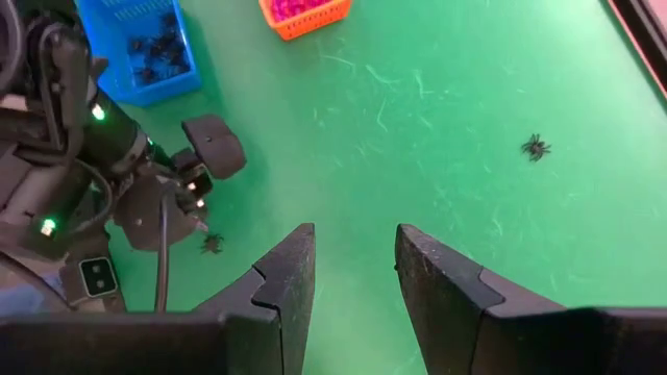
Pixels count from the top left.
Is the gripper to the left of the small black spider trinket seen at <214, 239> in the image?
no
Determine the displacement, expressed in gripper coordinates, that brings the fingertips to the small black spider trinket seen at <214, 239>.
15.7 cm left; 14.9 cm down; 27.0 cm forward
